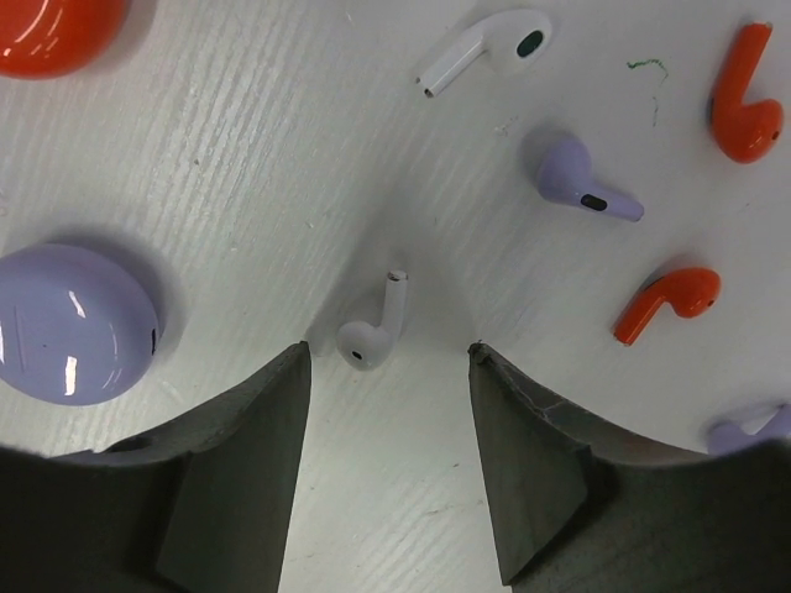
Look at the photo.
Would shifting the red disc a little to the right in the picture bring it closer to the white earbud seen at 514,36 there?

Yes

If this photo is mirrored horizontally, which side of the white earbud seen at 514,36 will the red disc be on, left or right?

Right

